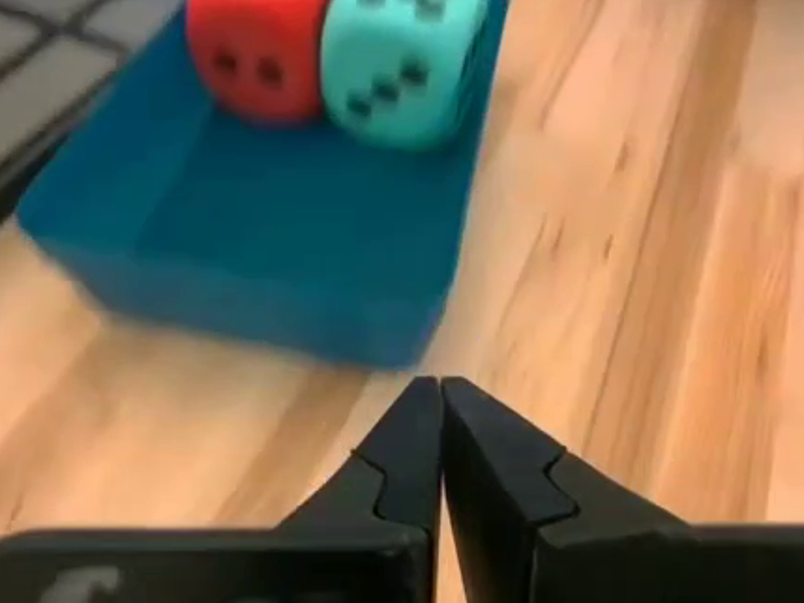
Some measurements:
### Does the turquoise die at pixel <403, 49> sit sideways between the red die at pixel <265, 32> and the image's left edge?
no

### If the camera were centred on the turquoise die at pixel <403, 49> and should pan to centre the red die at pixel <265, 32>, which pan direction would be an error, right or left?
right

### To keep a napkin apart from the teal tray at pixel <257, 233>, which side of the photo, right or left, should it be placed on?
right

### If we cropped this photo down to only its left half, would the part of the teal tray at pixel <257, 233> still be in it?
yes

